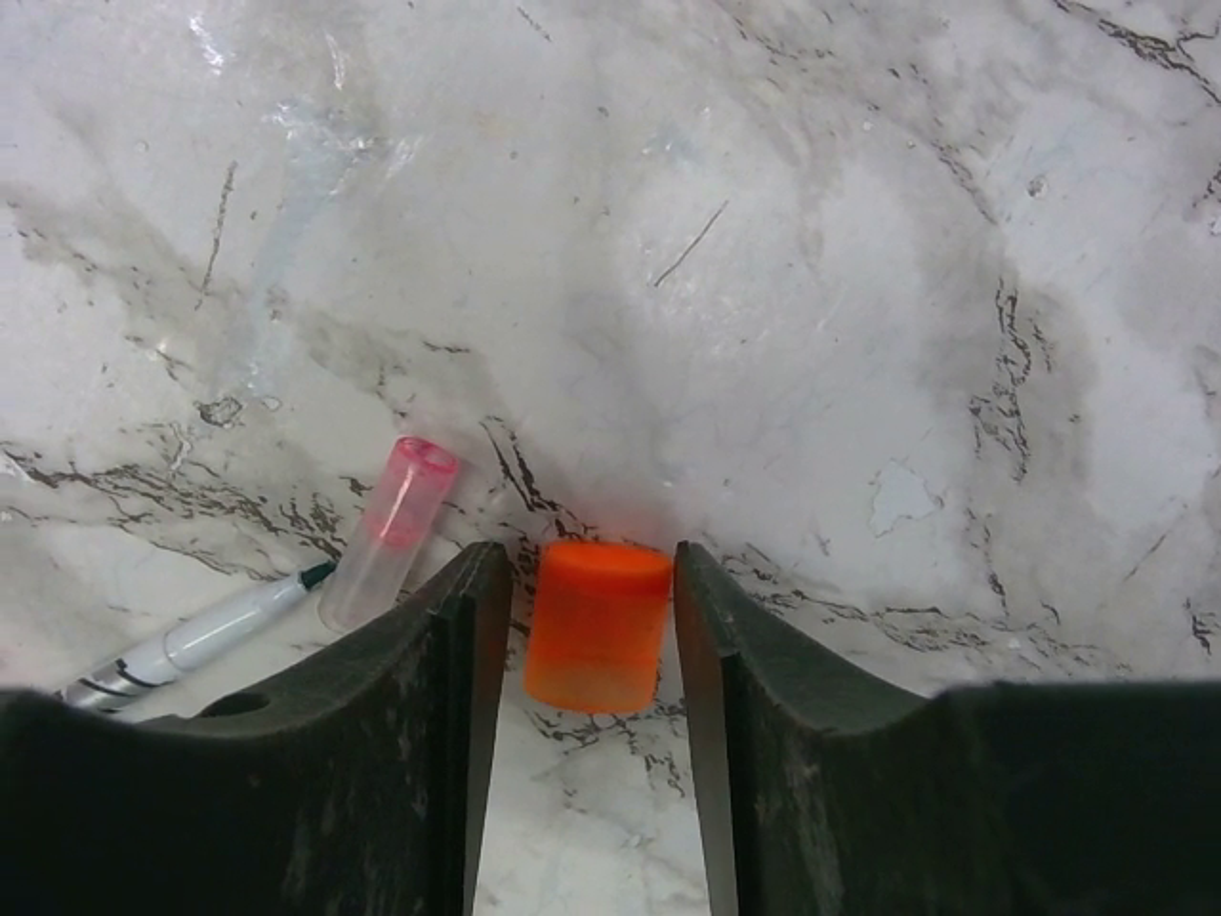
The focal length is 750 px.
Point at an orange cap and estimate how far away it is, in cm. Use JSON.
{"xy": [603, 592], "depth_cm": 14.4}
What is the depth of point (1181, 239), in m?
0.147
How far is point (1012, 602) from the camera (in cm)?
16.7
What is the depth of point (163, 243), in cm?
13.1
